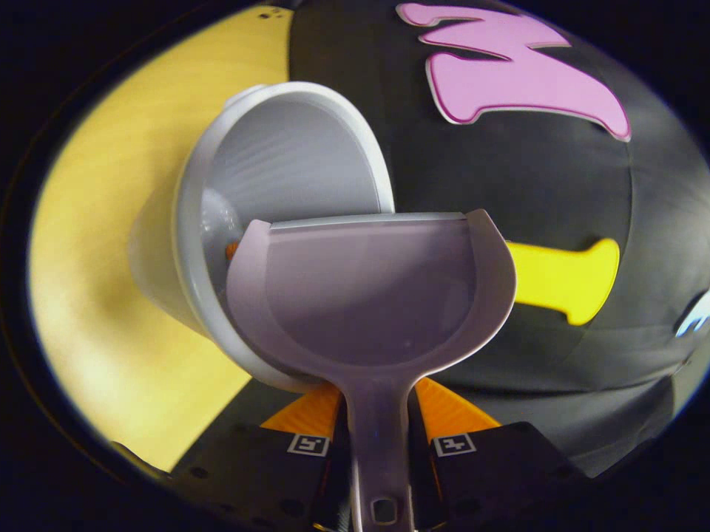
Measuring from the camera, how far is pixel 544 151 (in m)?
0.307

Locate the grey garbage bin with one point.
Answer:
(276, 171)

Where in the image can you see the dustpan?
(368, 295)

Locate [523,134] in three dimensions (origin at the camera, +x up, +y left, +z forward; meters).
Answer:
(0.308, -0.325, 0.313)

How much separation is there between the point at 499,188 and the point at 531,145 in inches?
5.49

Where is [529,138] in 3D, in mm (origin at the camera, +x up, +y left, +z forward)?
(300, -340, 310)

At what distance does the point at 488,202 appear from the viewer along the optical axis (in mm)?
439

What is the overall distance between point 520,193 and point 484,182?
8.5 centimetres

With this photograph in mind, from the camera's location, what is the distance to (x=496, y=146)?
0.362 metres

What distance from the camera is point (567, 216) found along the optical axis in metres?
0.347

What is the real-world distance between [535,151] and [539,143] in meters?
0.023

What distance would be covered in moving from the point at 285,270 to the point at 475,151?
0.460m

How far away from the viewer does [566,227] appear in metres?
0.361

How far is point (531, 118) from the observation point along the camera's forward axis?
281 millimetres

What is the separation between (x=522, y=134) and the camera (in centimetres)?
31.4

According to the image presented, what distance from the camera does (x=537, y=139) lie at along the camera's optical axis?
302 millimetres
